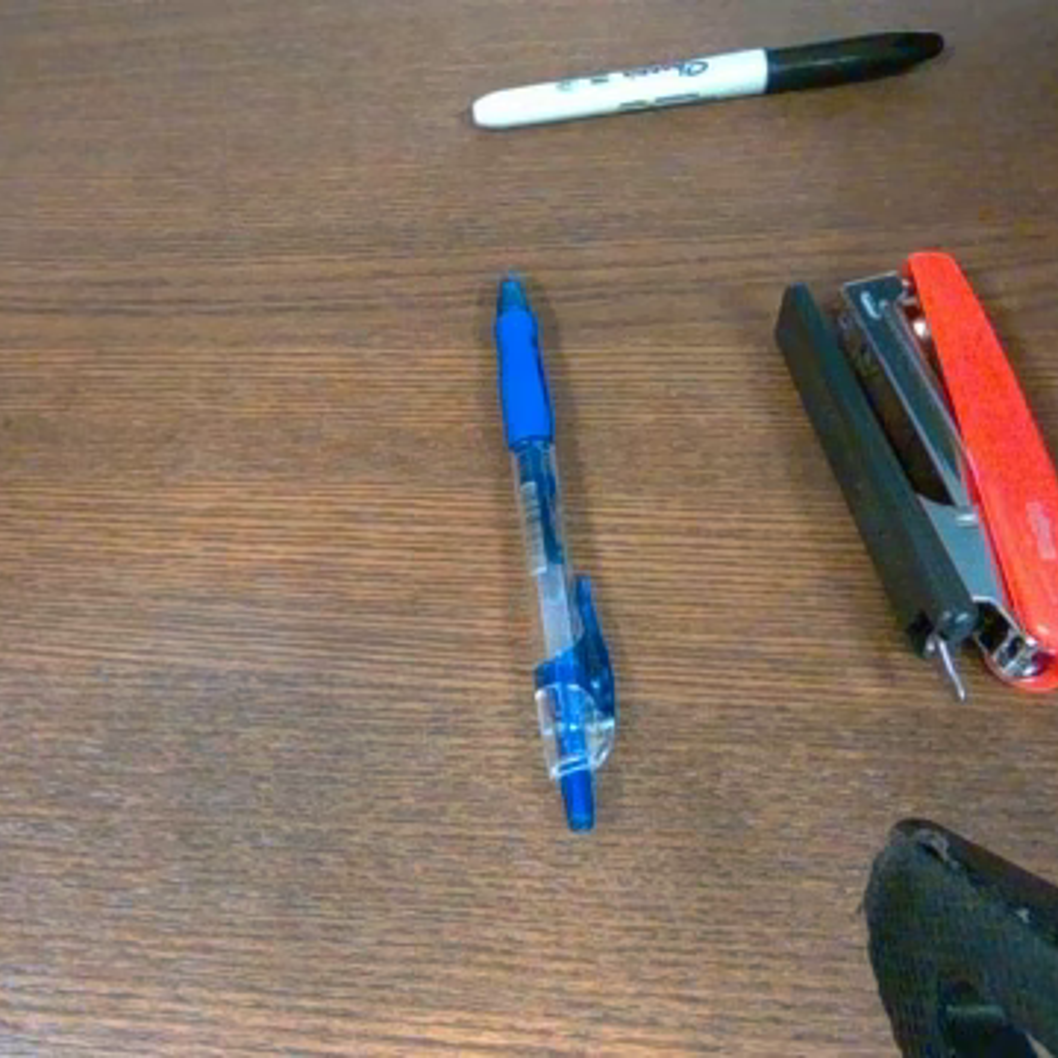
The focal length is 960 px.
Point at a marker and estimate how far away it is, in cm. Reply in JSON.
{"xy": [756, 72], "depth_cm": 28.0}
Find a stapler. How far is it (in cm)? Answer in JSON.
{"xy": [906, 383], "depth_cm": 20.7}
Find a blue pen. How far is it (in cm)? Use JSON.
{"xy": [574, 689], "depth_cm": 19.3}
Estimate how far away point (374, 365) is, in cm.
25.6
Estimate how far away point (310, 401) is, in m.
0.253
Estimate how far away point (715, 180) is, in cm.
27.3
